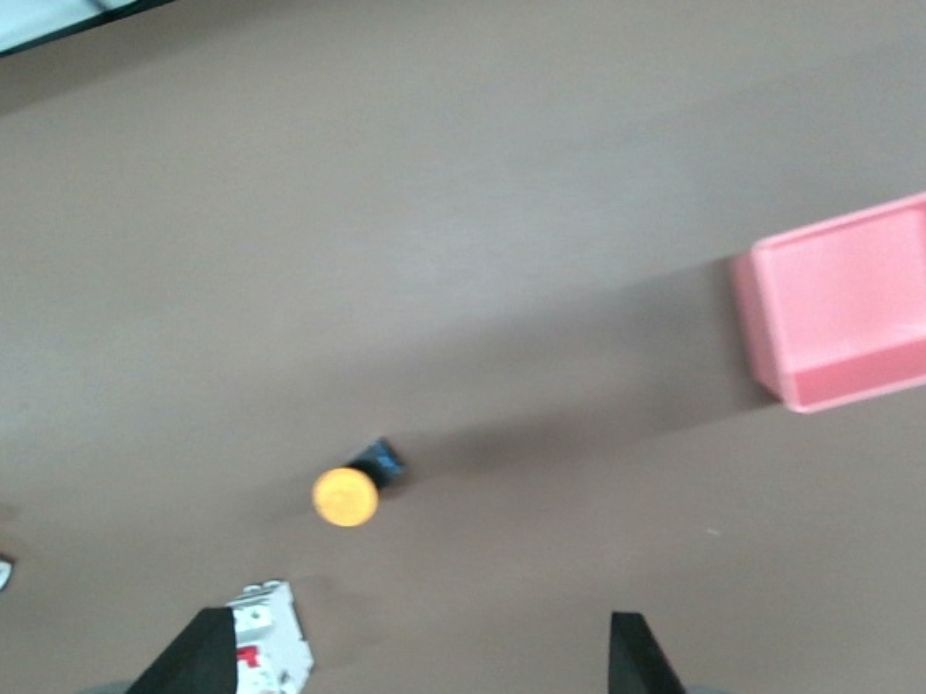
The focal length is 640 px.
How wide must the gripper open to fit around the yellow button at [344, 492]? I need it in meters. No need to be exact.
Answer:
0.04 m
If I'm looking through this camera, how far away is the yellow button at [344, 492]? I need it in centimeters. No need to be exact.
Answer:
40 cm
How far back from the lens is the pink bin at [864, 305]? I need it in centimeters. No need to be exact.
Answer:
44 cm
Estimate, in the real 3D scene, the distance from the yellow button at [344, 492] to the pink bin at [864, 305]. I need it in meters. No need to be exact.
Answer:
0.38 m
